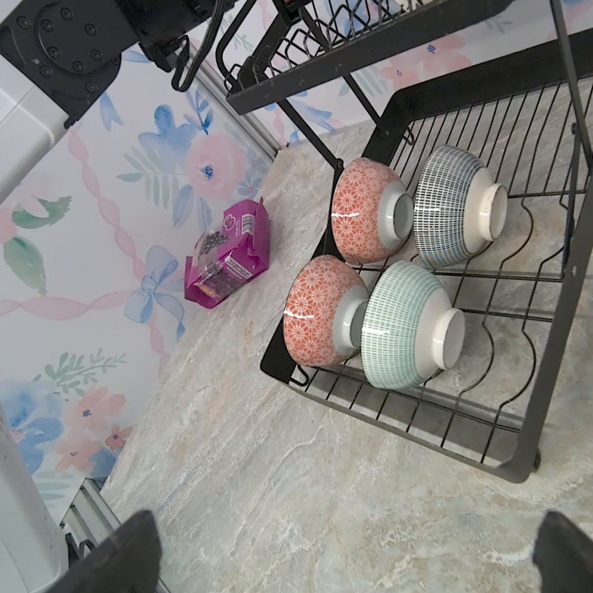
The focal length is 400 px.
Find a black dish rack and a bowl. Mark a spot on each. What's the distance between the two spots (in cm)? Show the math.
Black dish rack: pixel (521, 109), depth ≈ 49.0 cm
Bowl: pixel (323, 316), depth ≈ 37.4 cm
Offset in the image plane ≈ 33.3 cm
Depth offset = 49.0 - 37.4 = 11.6 cm
Total distance = √(offset in the image plane² + depth offset²) = √(33.3² + 11.6²) = 35.3 cm
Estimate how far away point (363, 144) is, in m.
0.702
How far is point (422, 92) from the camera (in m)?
0.541
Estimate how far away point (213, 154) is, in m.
0.846
